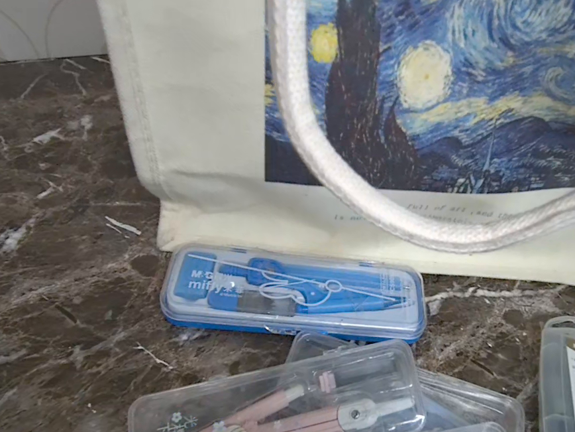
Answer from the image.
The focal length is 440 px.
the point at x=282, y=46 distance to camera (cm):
14.3
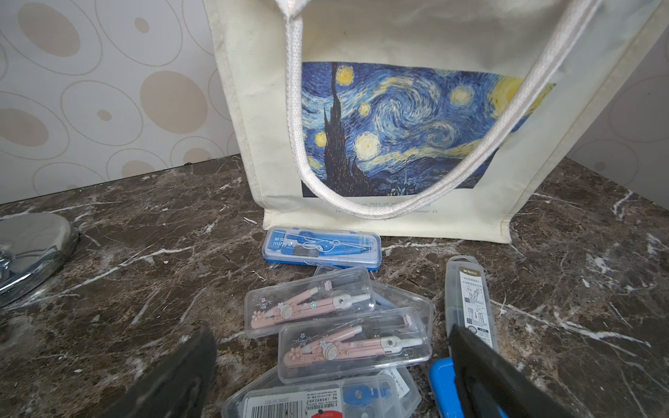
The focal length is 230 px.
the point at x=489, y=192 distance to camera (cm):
30.8
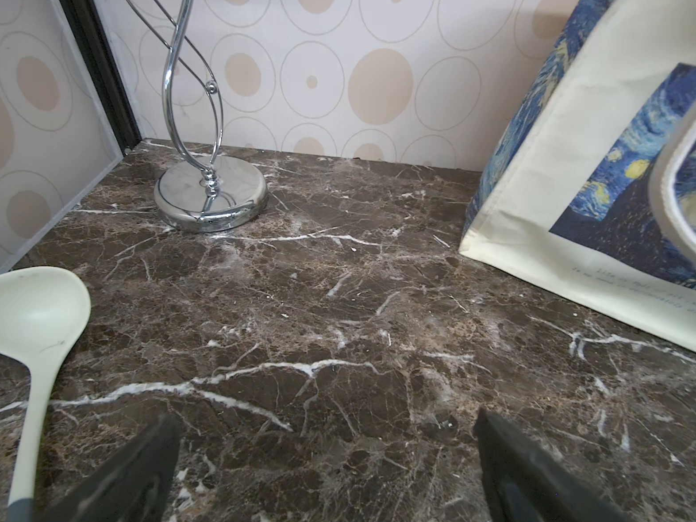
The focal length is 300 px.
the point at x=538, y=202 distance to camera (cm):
30.4
